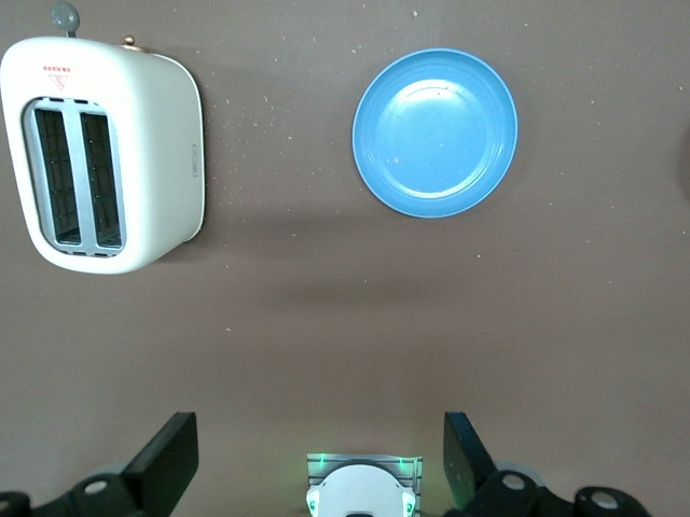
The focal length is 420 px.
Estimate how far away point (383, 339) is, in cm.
62.8
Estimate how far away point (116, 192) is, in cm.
40.0
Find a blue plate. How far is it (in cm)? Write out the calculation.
Pixel: (435, 131)
Opposite edges: (435, 49), (435, 217)
Span in the image = 217 - 49 = 168 px
True span ~ 19.7 cm
Depth = focal length * true span / span in the image = 420 * 19.7 / 168 = 49.2 cm
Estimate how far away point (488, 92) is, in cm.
49.4
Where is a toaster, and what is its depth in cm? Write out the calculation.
Pixel: (104, 121)
Opposite edges: (92, 41), (127, 271)
Span in the image = sqrt((127 - 92)**2 + (271 - 41)**2) = 233 px
True span ~ 21.3 cm
Depth = focal length * true span / span in the image = 420 * 21.3 / 233 = 38.4 cm
